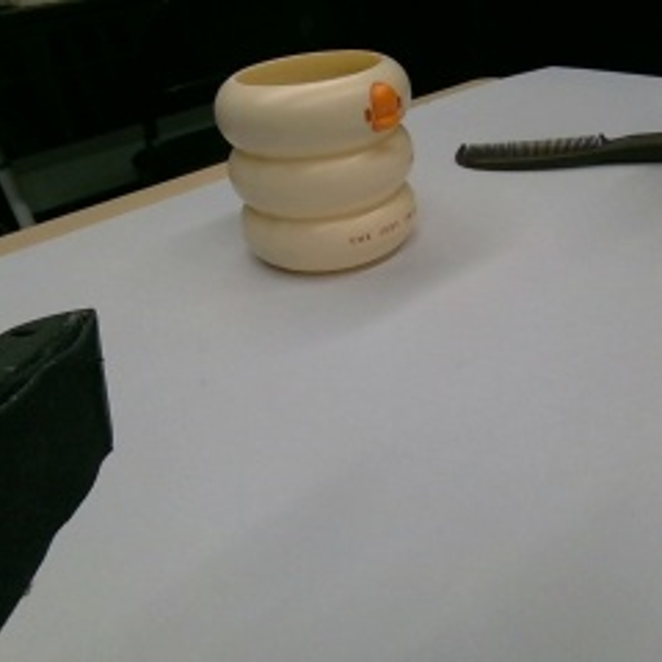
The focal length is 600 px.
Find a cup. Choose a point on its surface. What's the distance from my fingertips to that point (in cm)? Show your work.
Where the fingertips would meet: pixel (409, 342), depth ≈ 11.2 cm
Cup: pixel (313, 106), depth ≈ 28.0 cm
Forward = object depth - fingertip depth = 28.0 - 11.2 = 16.8 cm
Right of the fingertips ≈ -3.0 cm
Down from the fingertips ≈ -10.8 cm
Distance = √(forward² + right² + down²) = √(16.8² + (-3.0)² + (-10.8)²) = 20.2 cm
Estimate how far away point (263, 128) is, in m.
0.29
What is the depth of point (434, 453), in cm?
21.7
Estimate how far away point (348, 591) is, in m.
0.18
